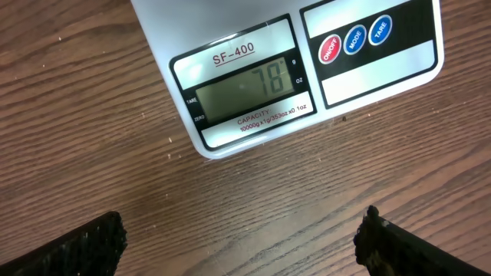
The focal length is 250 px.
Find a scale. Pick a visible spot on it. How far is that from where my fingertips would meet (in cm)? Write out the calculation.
Where the fingertips would meet: pixel (244, 226), depth: about 9.5 cm
Scale: pixel (273, 64), depth: about 13.5 cm
Forward = object depth - fingertip depth = 13.5 - 9.5 = 4.0 cm
Right of the fingertips: about 1.6 cm
Down from the fingertips: about -7.4 cm
Straight-line distance = sqrt(forward^2 + right^2 + down^2) = sqrt(4.0^2 + 1.6^2 + (-7.4)^2) = 8.6 cm
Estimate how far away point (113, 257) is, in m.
0.089
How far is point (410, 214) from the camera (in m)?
0.175
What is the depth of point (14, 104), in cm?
15.3
